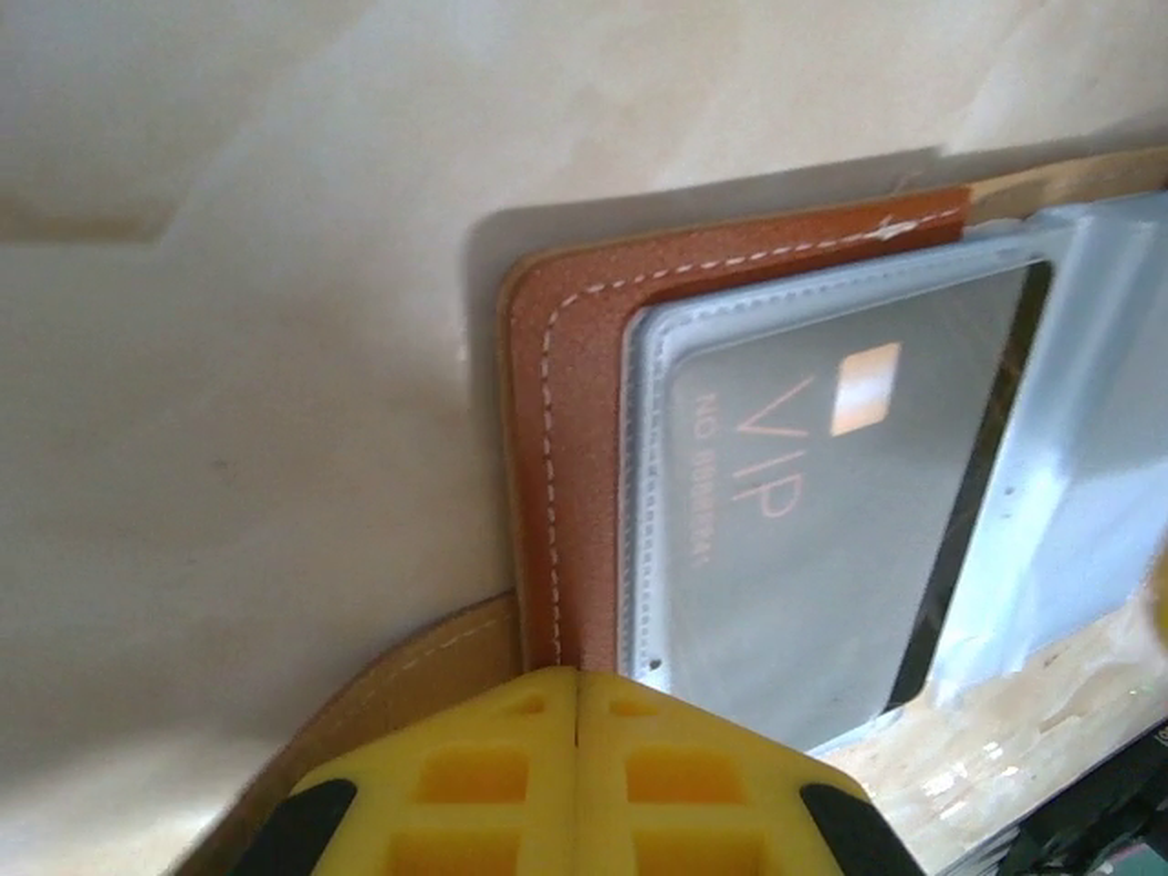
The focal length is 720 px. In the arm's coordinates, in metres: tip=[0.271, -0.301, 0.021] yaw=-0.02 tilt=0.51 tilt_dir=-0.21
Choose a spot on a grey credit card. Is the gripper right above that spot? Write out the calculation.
Grey credit card: pixel (803, 495)
Spot straight below the gripper: (553, 669)
Offset right in the image ~ 0.033 m
Offset up in the image ~ 0.024 m
Image right, in the arm's axes = (cos(yaw), sin(yaw)) = (cos(-0.02), sin(-0.02)) = (1.000, -0.020)
Image up, in the arm's axes = (-sin(yaw), cos(yaw)) = (0.020, 1.000)
Move = offset right * image right + offset up * image up = 0.033 * (1.000, -0.020) + 0.024 * (0.020, 1.000) = (0.033, 0.023) m
New position = tip + move = (0.271, -0.301) + (0.033, 0.023) = (0.304, -0.278) m
Distance to move = sqrt(0.033**2 + 0.023**2) = 0.040 m
Lined up (within 0.02 m)? 0.040 >= 0.02, so no
